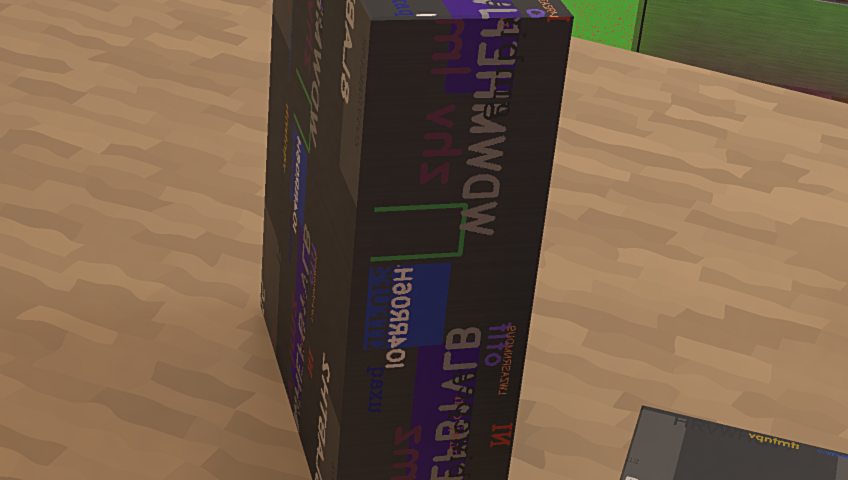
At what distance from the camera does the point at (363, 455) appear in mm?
557
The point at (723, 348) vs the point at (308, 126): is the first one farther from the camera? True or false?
true
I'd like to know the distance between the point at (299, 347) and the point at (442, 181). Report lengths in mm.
134
